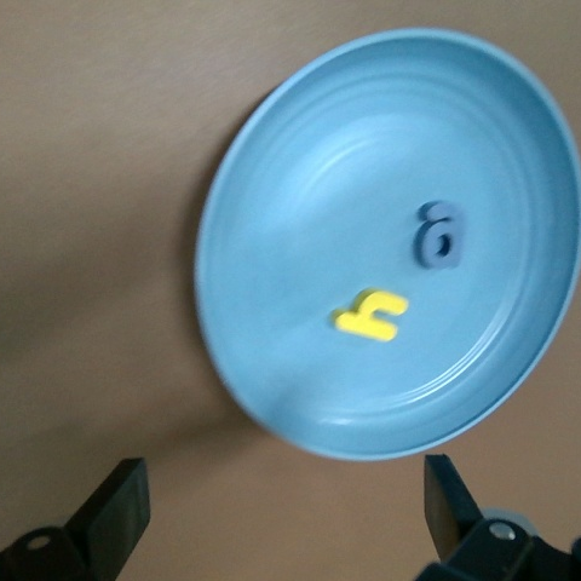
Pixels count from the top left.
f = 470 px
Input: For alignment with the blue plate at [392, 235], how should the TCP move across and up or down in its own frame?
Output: Right 0.047 meters; up 0.079 meters
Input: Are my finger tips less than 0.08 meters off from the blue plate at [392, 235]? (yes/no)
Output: No
